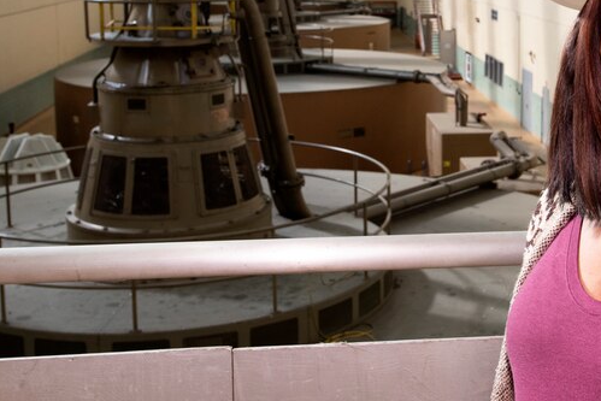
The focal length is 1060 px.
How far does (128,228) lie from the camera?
29.4ft

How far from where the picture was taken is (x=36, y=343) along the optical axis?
7911 mm

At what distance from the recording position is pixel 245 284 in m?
8.62

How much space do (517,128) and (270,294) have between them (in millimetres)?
16567

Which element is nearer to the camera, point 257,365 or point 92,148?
point 257,365

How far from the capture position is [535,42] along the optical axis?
71.6ft

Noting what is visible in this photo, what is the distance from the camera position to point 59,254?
87.8 inches

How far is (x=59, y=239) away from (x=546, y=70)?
13.8 m

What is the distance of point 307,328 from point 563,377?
6581 mm

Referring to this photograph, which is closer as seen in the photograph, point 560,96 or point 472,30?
point 560,96

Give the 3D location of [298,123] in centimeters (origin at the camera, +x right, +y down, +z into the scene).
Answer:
(-4, -144, 1982)

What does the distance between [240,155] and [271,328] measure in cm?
204

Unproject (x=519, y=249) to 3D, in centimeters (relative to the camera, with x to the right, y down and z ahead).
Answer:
(46, 10, 221)

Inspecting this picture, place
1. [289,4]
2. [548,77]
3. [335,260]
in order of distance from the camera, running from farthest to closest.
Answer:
[289,4] → [548,77] → [335,260]

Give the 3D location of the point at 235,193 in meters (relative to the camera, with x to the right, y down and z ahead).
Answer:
(-0.56, -0.07, 9.30)

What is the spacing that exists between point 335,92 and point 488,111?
6.84 meters

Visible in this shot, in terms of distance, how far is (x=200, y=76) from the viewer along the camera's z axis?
916 centimetres

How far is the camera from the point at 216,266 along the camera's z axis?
7.31ft

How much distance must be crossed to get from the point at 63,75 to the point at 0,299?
14899 mm

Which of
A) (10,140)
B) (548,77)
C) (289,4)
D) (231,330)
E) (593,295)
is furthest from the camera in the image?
(289,4)

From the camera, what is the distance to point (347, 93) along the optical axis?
67.1 feet

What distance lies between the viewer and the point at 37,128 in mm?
23948

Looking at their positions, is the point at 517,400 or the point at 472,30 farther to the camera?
the point at 472,30
